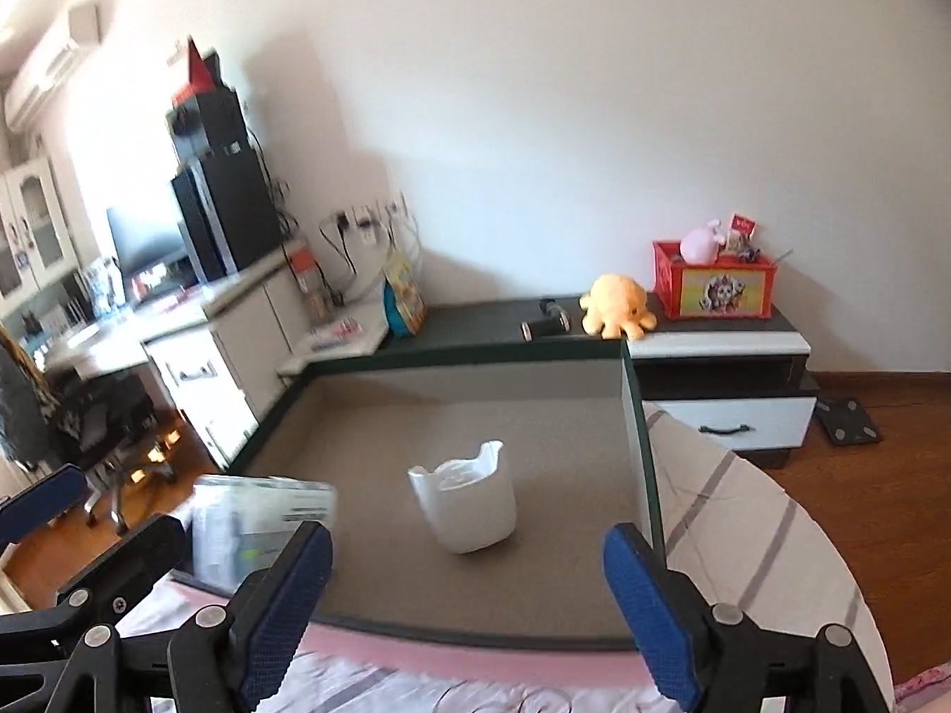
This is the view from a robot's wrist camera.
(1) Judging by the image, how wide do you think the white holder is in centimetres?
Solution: 5.1 centimetres
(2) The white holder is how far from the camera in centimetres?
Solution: 22.9 centimetres
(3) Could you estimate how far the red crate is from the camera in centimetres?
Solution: 99.5 centimetres
